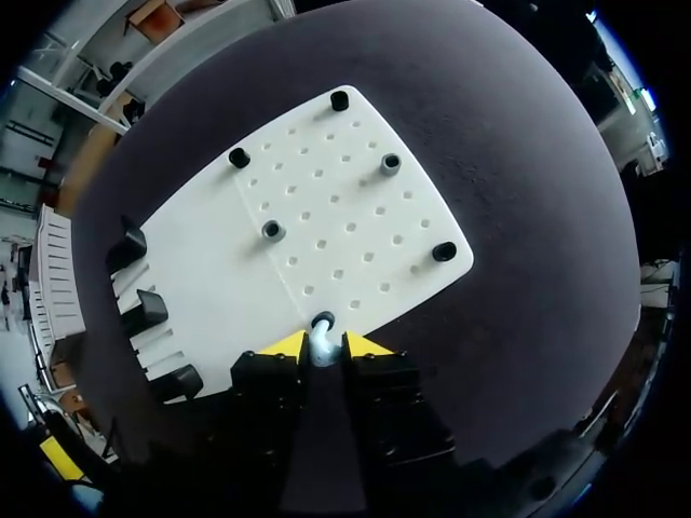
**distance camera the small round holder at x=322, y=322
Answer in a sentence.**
The range from the camera to the small round holder at x=322, y=322 is 12.0 centimeters.

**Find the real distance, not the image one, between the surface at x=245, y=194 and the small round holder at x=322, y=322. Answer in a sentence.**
The estimated distance from the small round holder at x=322, y=322 to the surface at x=245, y=194 is 9.6 centimeters.

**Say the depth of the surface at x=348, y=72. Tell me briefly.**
The surface at x=348, y=72 is at a depth of 15.1 centimeters.

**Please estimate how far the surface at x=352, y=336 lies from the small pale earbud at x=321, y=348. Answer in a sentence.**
The distance from the surface at x=352, y=336 to the small pale earbud at x=321, y=348 is 1.5 centimeters.

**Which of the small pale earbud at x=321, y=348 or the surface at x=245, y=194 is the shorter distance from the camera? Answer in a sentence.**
The nearer to the camera, of the small pale earbud at x=321, y=348 and the surface at x=245, y=194, is the small pale earbud at x=321, y=348.

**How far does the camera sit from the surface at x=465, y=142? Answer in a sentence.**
The range from the camera to the surface at x=465, y=142 is 13.6 centimeters.

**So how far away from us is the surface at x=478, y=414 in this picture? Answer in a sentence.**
In camera coordinates, the surface at x=478, y=414 has a depth of 11.9 centimeters.

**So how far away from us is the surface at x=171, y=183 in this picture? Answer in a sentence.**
The camera sees the surface at x=171, y=183 at a depth of 16.2 centimeters.

